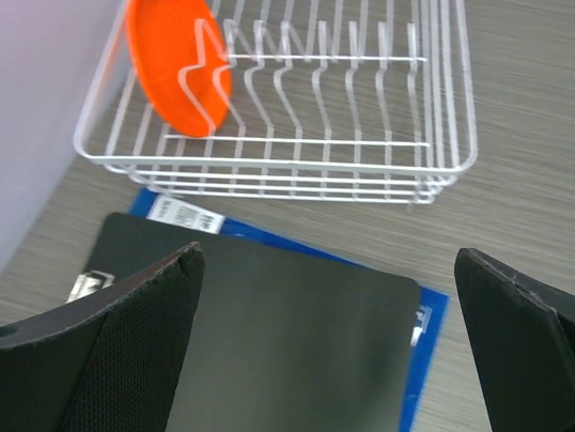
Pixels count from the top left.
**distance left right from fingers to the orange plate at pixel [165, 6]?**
I'd say 15.7 centimetres to the left.

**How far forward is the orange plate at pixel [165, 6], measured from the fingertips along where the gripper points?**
30.4 centimetres or so.

